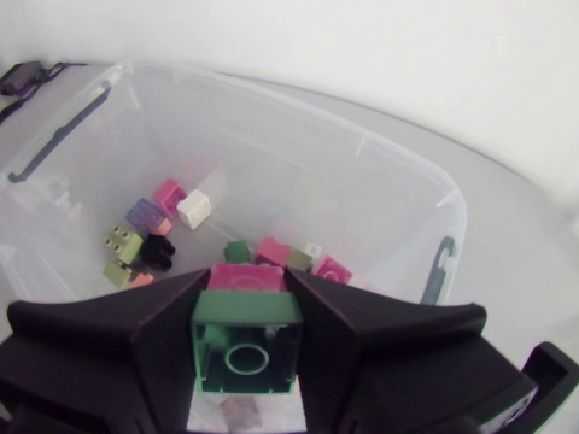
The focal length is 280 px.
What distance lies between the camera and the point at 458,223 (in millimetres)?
125

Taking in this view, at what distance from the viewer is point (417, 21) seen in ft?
0.896

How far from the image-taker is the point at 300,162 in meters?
0.182

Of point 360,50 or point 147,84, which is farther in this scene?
point 360,50

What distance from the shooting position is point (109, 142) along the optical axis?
20.7cm

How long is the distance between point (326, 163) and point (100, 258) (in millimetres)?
285

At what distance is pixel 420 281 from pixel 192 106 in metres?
0.195

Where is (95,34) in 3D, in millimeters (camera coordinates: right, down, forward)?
(-434, -428, 411)

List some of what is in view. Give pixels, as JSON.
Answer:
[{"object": "green square plastic brick", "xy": [246, 351]}]

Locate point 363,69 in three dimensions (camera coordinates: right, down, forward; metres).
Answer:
(0.124, -0.229, 0.378)

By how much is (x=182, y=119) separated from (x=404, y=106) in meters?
0.367

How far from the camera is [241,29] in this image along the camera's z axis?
0.370 m

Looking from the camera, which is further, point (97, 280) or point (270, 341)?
point (97, 280)

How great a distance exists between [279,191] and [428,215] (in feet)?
0.383

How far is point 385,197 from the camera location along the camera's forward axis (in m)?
0.166

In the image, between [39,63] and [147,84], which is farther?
[39,63]

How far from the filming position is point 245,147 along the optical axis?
7.76 inches

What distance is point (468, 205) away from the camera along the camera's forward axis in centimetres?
34.5
